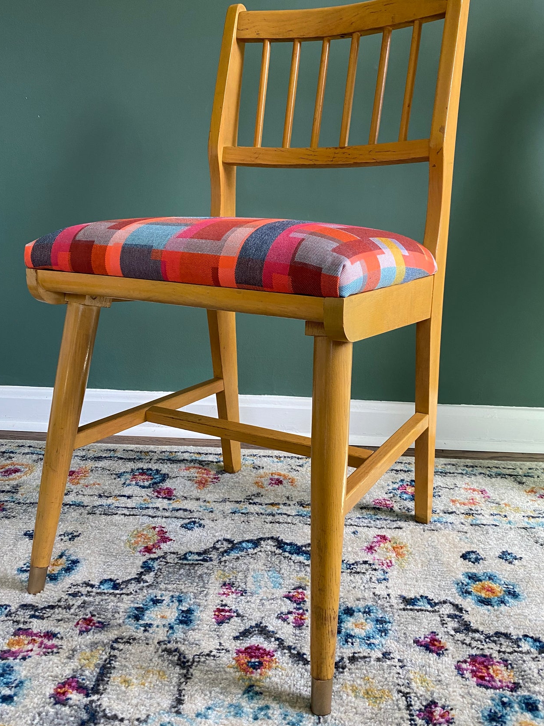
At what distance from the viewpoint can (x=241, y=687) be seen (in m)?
0.65

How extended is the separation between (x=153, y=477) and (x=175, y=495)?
0.10 meters

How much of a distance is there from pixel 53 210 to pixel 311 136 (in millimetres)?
629

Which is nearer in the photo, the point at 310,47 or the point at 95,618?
the point at 95,618

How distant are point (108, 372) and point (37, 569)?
0.69m

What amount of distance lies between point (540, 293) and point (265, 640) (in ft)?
3.23

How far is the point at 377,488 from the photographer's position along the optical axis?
1.17 meters

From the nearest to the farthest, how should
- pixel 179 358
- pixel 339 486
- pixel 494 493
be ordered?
pixel 339 486 → pixel 494 493 → pixel 179 358

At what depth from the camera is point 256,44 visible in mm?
1244

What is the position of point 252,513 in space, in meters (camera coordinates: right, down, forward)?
(-0.03, 0.26, 1.05)

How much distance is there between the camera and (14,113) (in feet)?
4.45

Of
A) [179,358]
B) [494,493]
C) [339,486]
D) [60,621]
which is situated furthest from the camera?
[179,358]

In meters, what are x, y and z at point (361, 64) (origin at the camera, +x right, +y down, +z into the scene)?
(0.19, -0.63, 1.25)

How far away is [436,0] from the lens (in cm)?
85

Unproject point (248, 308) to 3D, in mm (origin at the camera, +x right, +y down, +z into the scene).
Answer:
(-26, -59, 641)

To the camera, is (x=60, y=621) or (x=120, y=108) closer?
(x=60, y=621)

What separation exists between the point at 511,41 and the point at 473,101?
0.14 m

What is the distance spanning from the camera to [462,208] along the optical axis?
1299mm

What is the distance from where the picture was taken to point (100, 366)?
57.0 inches

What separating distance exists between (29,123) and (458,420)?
1200 millimetres

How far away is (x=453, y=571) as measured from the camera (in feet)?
2.90

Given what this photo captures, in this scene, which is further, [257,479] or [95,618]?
[257,479]

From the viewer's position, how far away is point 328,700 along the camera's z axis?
0.62m
